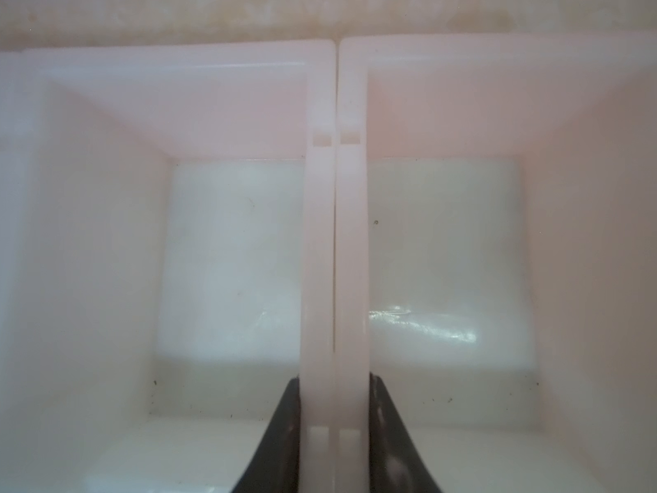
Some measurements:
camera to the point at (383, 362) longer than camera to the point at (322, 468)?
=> yep
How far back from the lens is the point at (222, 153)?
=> 164 millimeters
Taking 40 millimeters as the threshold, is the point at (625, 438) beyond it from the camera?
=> yep
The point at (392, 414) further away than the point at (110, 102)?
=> nope
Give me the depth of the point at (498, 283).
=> 157 millimeters
